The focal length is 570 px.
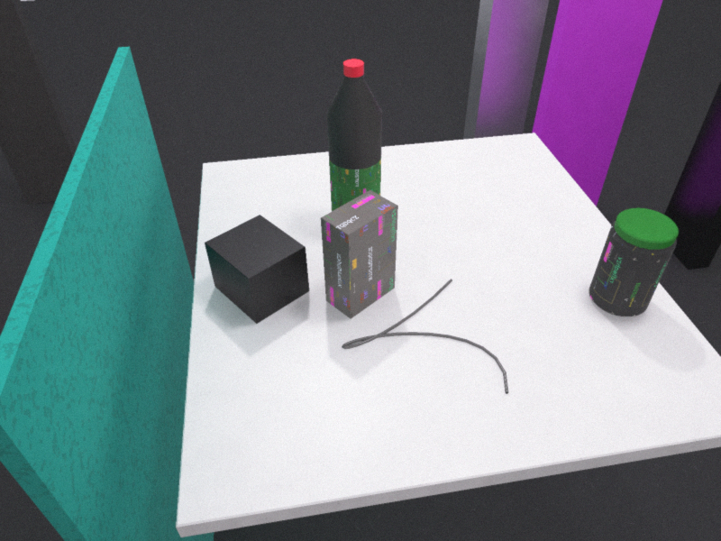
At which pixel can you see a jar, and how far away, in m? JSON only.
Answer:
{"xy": [633, 261], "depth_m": 0.809}

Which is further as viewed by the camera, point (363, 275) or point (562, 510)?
point (562, 510)

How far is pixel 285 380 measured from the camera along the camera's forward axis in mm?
796

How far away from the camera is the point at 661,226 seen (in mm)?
808

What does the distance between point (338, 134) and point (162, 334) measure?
1.644ft

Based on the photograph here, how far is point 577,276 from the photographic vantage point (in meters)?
0.95

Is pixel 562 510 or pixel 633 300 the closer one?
pixel 633 300

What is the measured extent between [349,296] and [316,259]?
0.16 meters

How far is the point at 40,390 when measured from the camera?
1.786 ft

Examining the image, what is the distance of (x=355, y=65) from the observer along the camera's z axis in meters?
0.84

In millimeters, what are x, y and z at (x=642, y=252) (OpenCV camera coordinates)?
(393, -26, 795)

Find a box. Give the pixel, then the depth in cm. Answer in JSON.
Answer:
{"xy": [360, 252], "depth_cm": 81.4}

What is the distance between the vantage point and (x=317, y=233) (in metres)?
1.04

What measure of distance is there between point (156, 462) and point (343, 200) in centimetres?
52.4

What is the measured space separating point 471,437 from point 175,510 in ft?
1.91

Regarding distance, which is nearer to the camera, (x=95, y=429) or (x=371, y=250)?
(x=95, y=429)

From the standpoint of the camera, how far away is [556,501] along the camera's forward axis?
4.542ft

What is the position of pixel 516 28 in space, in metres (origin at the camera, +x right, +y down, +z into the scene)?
(0.604, -0.935, 2.201)

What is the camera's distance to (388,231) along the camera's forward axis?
84.0cm
